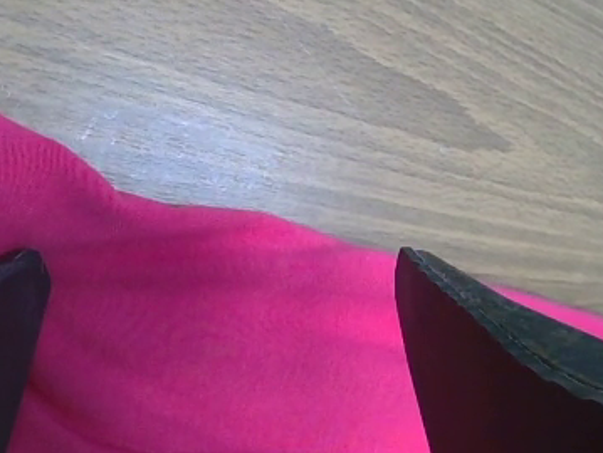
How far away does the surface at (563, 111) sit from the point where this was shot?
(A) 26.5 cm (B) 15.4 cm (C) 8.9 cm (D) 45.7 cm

(A) 26.5 cm

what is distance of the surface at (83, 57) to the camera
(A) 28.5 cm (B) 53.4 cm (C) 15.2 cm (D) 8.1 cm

(C) 15.2 cm

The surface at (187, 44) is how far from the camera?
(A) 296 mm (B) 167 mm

(B) 167 mm

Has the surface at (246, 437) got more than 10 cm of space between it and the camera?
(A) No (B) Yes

(B) Yes

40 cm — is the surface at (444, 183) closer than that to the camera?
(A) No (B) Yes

(B) Yes

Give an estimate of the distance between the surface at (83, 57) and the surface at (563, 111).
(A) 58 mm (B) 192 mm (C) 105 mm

(B) 192 mm

